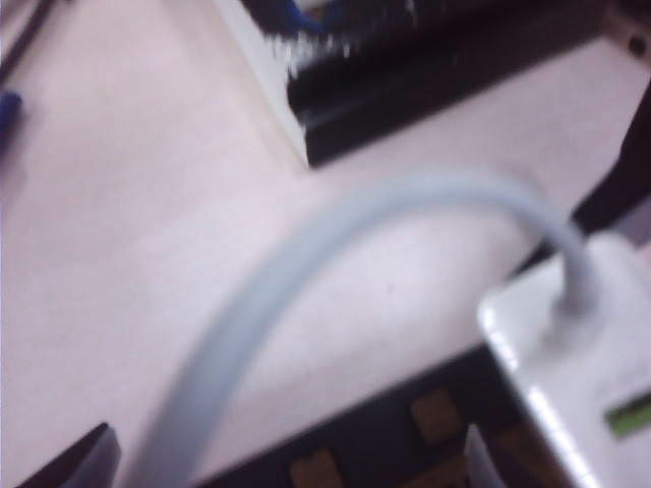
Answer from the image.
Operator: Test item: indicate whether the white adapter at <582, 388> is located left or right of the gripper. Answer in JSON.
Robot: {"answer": "right"}
